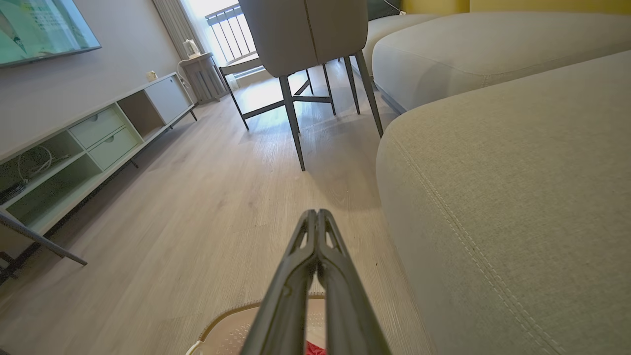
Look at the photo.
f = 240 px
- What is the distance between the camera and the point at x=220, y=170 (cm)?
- 142 cm
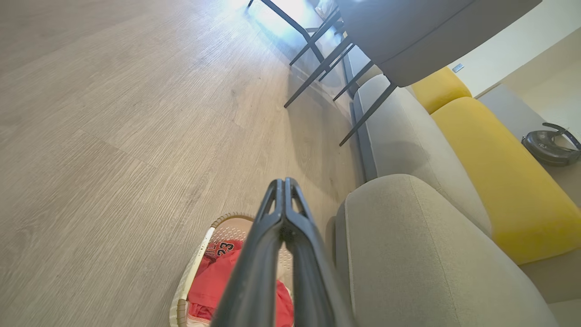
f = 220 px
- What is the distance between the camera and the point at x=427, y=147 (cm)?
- 100 cm
